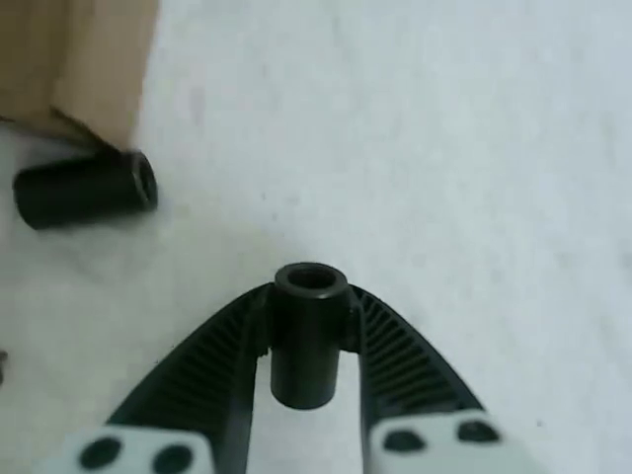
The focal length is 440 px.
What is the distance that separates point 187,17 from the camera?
15.5 cm

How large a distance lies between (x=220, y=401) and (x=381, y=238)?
90 millimetres

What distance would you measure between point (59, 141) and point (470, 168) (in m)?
0.141

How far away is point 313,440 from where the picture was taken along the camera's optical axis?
0.498 ft

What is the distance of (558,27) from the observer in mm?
167

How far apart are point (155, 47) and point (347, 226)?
0.091 m

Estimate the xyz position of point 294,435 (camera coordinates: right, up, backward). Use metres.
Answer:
(-0.010, -0.067, -0.151)

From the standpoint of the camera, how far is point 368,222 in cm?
16.0

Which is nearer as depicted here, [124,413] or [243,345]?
[124,413]

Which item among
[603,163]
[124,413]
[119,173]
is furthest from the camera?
[603,163]

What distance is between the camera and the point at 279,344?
4.81 inches

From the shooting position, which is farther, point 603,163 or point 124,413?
point 603,163

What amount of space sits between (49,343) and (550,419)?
0.177m

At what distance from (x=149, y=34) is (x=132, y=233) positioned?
6.9 cm

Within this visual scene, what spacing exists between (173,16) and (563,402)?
196 millimetres

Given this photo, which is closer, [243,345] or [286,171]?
[243,345]

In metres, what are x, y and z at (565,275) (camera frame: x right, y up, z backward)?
(0.090, -0.014, -0.166)

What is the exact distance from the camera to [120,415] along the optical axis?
0.083 m

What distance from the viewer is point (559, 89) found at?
0.167 meters

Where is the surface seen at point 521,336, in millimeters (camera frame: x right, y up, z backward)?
(72, -36, -163)

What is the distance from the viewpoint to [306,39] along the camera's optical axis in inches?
6.22

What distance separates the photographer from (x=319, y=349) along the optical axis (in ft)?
0.393

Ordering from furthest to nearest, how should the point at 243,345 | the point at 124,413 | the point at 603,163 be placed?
the point at 603,163
the point at 243,345
the point at 124,413
